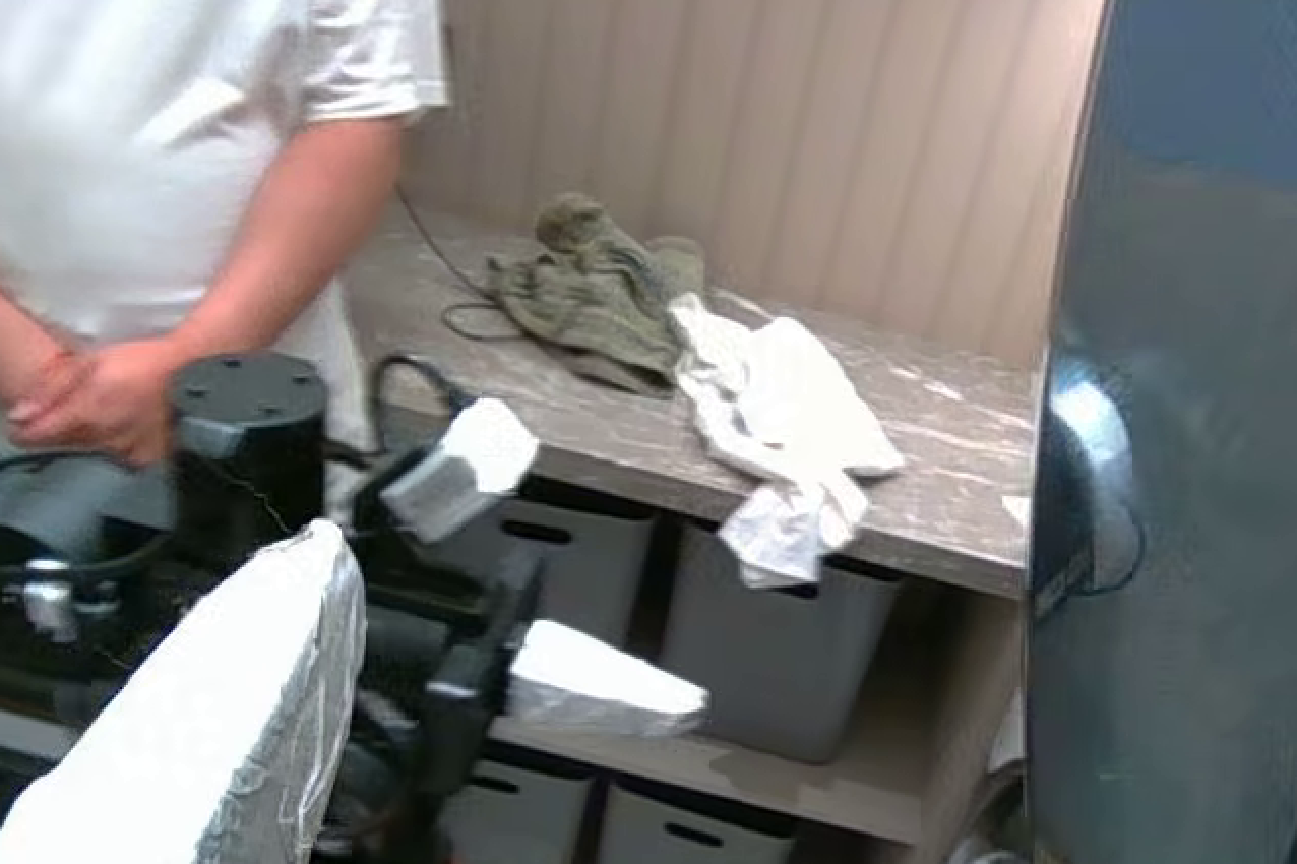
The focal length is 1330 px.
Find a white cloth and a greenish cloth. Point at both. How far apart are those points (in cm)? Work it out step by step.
White cloth: pixel (783, 415), depth ≈ 131.9 cm
Greenish cloth: pixel (584, 293), depth ≈ 138.7 cm
Difference across the image ≈ 24.8 cm
Depth difference = 138.7 - 131.9 = 6.8 cm
Distance = sqrt(difference across the image^2 + depth difference^2) = sqrt(24.8^2 + 6.8^2) = 25.7 cm
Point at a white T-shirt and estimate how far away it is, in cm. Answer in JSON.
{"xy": [186, 13], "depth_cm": 96.7}
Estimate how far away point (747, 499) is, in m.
1.244
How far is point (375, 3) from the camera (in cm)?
105.0
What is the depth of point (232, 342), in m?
1.013
